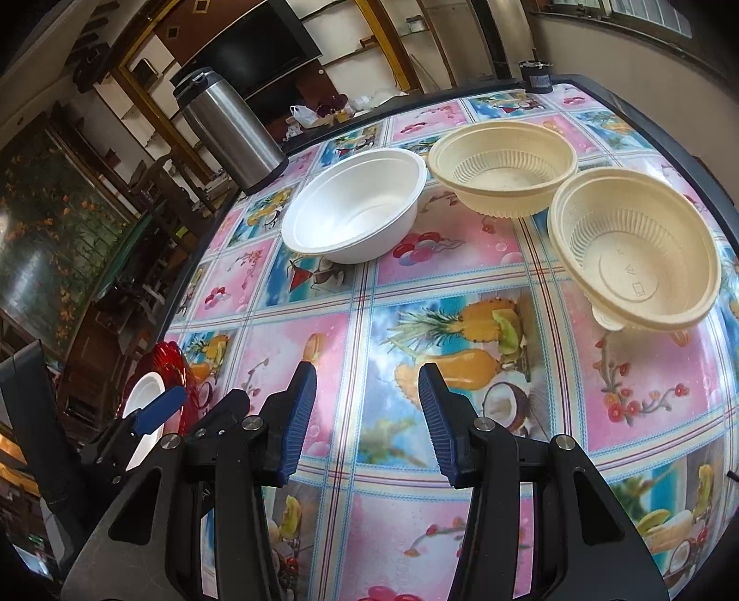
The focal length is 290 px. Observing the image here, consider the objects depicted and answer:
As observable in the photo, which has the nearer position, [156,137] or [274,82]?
[274,82]

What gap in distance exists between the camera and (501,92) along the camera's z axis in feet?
1.261

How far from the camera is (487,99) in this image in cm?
38.1

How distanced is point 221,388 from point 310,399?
0.697 ft

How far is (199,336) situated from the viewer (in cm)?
33.8

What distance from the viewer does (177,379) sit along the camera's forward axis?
0.267m

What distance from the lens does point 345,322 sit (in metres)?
0.242

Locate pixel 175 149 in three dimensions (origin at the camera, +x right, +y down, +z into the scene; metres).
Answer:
(-1.910, -1.538, 2.081)

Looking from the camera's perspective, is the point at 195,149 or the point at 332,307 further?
the point at 195,149

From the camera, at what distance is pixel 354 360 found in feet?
0.713

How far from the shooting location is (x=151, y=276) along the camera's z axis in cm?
159.4

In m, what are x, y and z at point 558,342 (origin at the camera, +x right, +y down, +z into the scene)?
(0.126, 0.026, 0.155)

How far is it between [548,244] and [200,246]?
598 millimetres

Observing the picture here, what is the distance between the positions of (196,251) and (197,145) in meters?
2.605

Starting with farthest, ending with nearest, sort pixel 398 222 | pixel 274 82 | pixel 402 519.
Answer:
pixel 274 82
pixel 398 222
pixel 402 519

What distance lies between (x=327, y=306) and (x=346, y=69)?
2310 mm

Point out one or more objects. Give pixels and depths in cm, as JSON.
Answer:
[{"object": "red plates", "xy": [172, 370], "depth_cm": 27.8}, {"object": "white bowl", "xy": [355, 208], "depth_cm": 31.3}]

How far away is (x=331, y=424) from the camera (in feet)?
0.641
